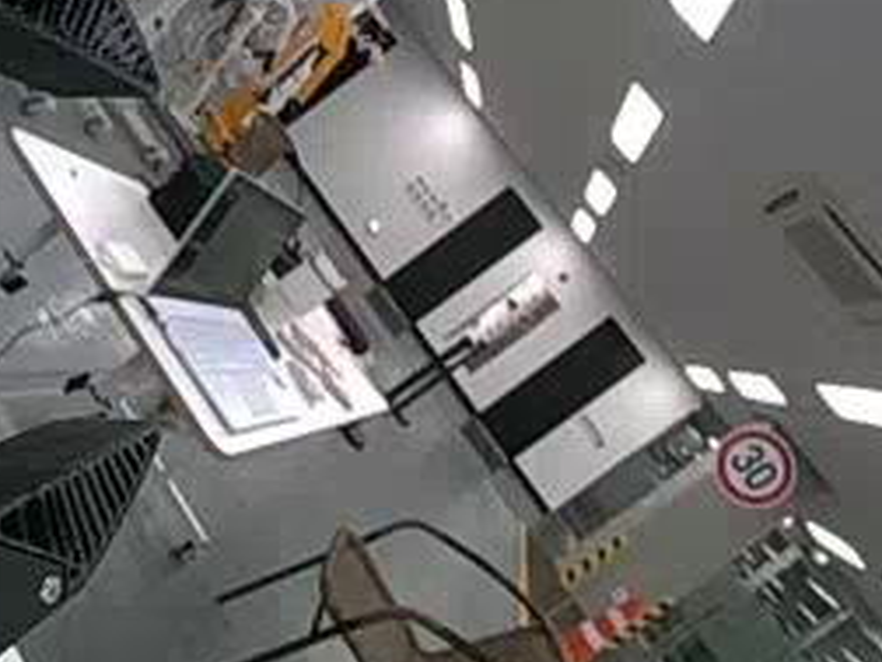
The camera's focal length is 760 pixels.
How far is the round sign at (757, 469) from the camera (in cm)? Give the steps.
Actual size: about 45.5 cm
Edges: (757, 425), (757, 506)
Size in pixels = 506 - 425 = 81 px
Depth = focal length * actual size / size in pixels = 760 * 45.5 / 81 = 426.9 cm
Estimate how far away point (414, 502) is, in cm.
483.3
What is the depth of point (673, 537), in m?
7.214
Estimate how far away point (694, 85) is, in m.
4.164
